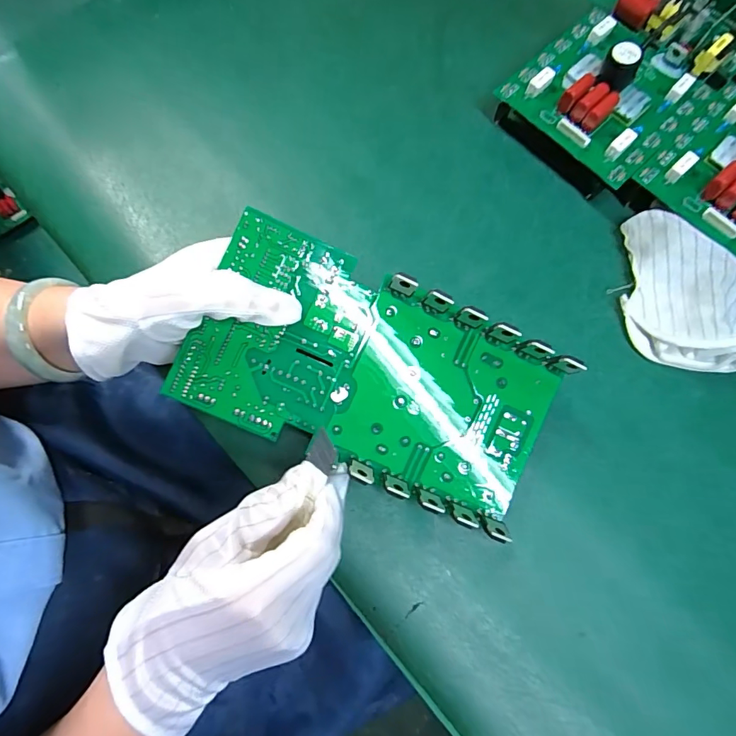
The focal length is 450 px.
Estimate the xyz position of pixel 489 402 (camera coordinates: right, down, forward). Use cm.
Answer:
(8.0, 2.3, 29.9)

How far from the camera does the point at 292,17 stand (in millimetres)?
425

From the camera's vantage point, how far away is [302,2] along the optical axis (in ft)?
1.413

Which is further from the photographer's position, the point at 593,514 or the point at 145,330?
the point at 593,514

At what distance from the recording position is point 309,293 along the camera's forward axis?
11.20 inches

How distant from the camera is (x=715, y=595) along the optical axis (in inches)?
11.82

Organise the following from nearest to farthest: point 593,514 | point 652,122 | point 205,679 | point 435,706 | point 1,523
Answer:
point 205,679 → point 1,523 → point 435,706 → point 593,514 → point 652,122

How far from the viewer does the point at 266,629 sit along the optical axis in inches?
8.41

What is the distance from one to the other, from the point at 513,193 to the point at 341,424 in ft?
0.812

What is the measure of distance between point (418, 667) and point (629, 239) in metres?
0.345

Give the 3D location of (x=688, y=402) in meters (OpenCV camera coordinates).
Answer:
(0.238, 0.025, 0.336)

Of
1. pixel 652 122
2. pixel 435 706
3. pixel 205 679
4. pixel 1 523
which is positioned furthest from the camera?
pixel 652 122

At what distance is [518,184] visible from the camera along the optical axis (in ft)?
1.254

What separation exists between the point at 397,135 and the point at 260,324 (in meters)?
0.232

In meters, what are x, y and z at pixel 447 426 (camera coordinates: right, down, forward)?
(0.052, 0.039, 0.296)

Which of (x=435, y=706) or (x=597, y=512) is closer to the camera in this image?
(x=435, y=706)

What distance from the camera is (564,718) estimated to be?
281 mm

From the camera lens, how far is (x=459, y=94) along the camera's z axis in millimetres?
400

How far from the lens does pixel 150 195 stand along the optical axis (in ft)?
1.217

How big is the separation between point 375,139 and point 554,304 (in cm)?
20.9

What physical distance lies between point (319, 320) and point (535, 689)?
0.267 meters

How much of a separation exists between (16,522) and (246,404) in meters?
0.142

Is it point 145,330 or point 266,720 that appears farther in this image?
point 266,720
